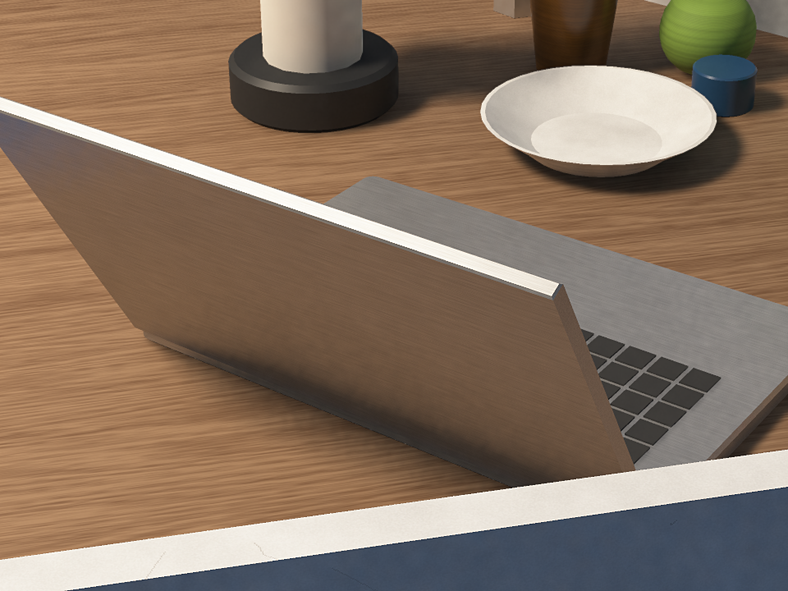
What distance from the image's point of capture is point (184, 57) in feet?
4.41

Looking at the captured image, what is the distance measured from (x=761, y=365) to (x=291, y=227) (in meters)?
0.31

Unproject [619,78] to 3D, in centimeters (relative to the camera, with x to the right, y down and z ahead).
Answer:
(15.6, -15.0, 125.2)

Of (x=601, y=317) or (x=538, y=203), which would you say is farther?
(x=538, y=203)

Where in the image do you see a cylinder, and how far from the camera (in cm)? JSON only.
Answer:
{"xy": [726, 84], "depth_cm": 122.8}

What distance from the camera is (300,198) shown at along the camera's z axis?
74.8 centimetres

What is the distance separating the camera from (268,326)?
2.883 ft

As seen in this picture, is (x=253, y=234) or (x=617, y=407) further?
(x=617, y=407)

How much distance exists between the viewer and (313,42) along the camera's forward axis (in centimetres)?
121.6

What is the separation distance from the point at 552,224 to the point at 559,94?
16.6 cm

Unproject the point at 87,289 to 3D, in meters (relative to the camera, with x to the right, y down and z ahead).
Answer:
(-0.178, -0.004, 1.050)

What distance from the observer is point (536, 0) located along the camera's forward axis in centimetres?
127.5

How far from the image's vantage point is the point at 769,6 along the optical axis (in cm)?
136.2

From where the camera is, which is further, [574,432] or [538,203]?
[538,203]

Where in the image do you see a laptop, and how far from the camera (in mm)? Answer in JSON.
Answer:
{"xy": [414, 311], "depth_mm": 764}

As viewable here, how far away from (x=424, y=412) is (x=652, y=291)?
0.692ft

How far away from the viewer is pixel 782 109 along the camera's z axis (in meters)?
1.25

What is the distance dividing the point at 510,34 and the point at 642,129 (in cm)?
19.5

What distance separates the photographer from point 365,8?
142.2cm
